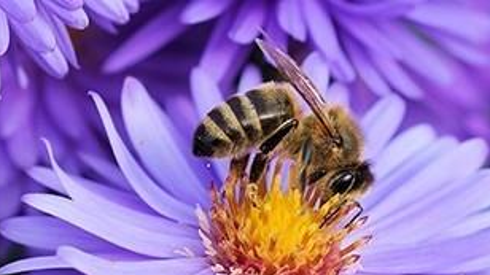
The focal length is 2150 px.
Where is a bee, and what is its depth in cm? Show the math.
Pixel: (288, 132)
Edges: (217, 105), (369, 167)
Apparent size = √((369 − 217)² + (167 − 105)²) = 164 px
Actual size ≈ 1.2 cm
Depth = focal length × actual size / apparent size = 2150 × 1.2 / 164 = 15.7 cm
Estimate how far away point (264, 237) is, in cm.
15.3
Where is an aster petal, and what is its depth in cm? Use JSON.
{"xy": [455, 253], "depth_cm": 15.0}
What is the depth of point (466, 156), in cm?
15.8
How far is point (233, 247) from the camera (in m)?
0.152
